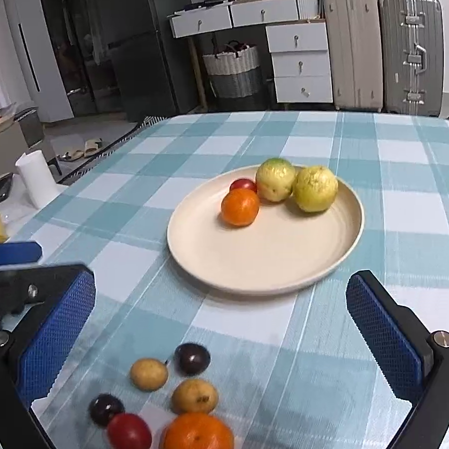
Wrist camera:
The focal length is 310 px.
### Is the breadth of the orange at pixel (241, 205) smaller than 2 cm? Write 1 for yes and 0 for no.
0

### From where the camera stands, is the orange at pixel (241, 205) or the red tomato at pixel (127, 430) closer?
the red tomato

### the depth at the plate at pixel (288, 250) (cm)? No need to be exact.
around 28 cm

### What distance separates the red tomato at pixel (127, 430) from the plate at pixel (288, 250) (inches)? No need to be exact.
around 8 in

